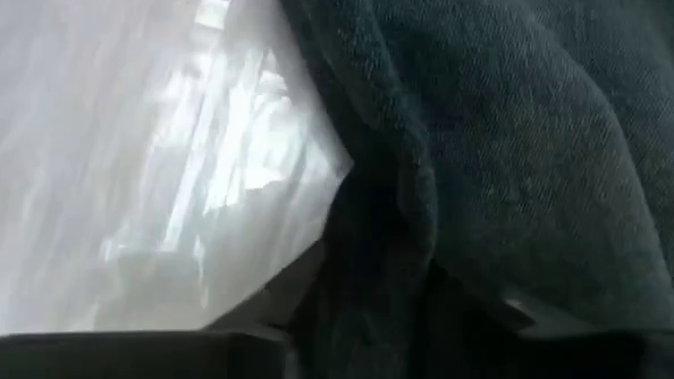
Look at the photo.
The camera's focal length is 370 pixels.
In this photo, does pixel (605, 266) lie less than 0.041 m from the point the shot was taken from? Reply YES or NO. NO.
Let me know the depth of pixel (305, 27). 0.098 m.
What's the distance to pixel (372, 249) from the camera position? 0.096 m.
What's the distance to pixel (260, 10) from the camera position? 0.097 m.
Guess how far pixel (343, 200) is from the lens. 0.100 m.
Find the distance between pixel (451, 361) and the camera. 0.081 m.
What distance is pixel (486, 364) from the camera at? 0.065 m.
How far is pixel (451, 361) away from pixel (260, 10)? 0.098 m.
